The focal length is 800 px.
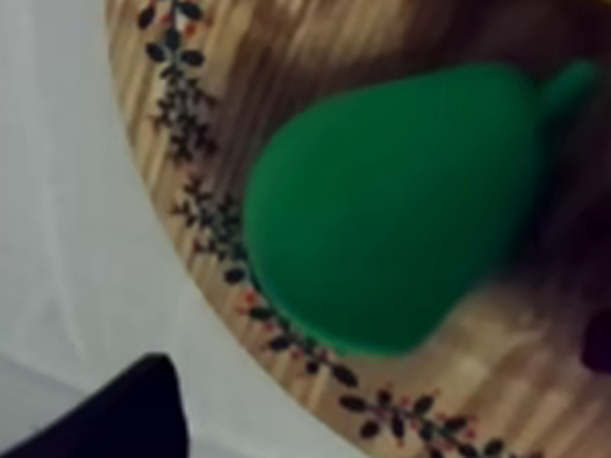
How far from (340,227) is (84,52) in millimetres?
128

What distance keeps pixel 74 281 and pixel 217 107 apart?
102 mm

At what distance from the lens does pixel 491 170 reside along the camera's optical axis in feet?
0.548

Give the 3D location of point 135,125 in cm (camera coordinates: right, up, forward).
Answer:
(-5.2, 3.1, 23.7)

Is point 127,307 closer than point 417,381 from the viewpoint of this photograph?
No

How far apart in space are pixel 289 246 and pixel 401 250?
25 mm

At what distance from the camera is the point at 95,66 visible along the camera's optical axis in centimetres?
25.2

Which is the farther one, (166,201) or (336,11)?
(166,201)

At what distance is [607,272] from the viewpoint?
201 millimetres

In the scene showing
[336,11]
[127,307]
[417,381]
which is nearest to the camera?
[336,11]

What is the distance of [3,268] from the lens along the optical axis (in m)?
0.304

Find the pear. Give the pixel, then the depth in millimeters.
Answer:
[393, 207], 169 millimeters

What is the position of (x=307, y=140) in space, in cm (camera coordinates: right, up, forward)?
(0.0, 2.0, 17.6)

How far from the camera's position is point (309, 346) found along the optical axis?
239 mm

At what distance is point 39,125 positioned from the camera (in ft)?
0.887

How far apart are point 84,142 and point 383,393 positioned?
0.129 metres

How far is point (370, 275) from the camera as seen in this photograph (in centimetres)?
17.4

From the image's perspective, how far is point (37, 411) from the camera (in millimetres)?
326
